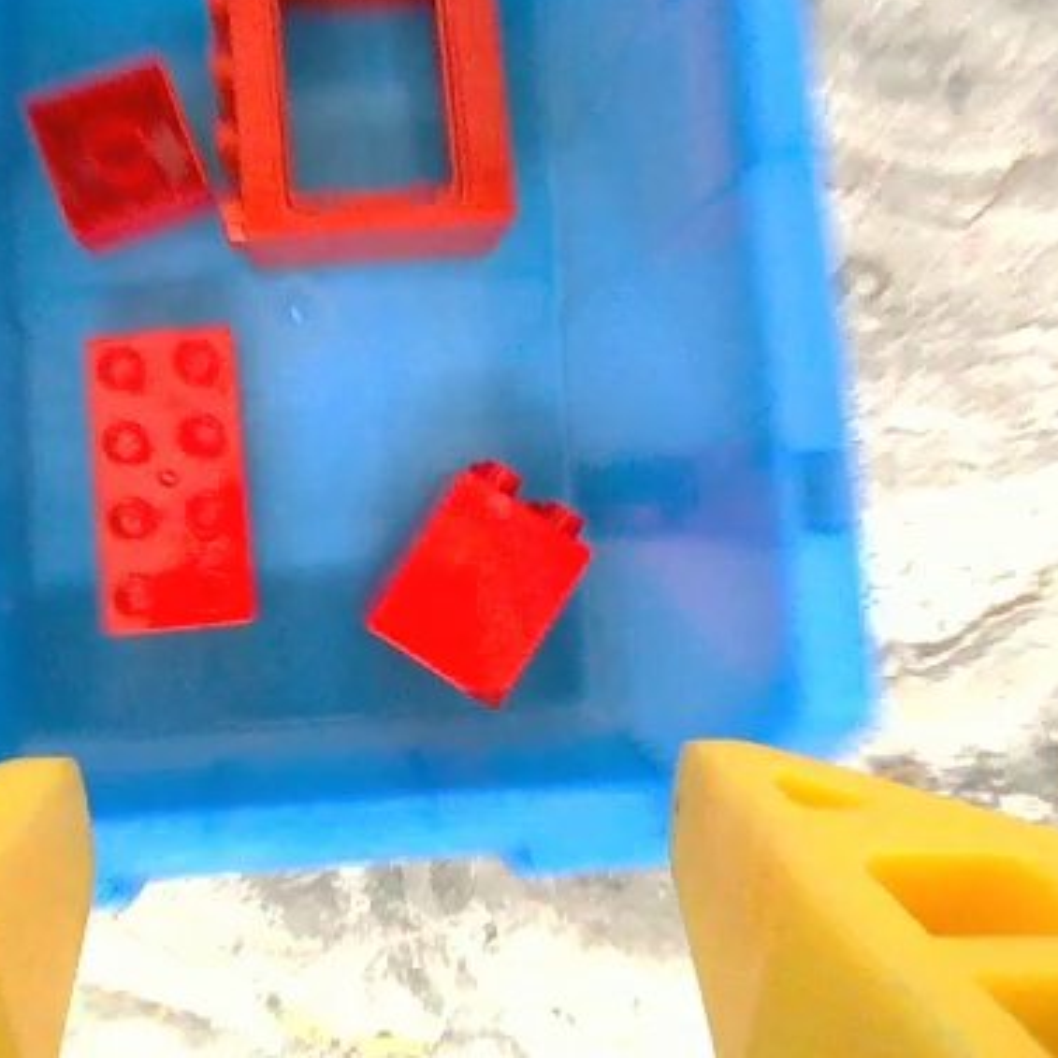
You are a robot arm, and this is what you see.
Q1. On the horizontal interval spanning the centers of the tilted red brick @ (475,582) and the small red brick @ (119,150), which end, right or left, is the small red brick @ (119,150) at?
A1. Left.

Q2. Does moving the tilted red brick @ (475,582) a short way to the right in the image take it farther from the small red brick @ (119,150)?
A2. Yes.

